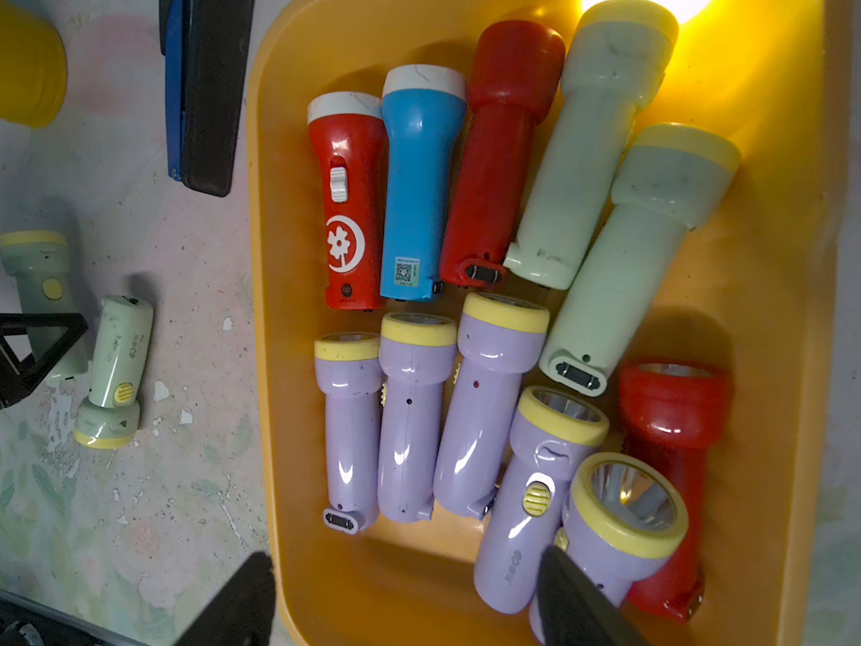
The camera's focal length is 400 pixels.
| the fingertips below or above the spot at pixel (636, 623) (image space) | Above. |
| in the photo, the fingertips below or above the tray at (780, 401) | Below. |
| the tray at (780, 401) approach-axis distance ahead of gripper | 7.2 cm. |
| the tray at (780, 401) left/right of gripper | Right. |
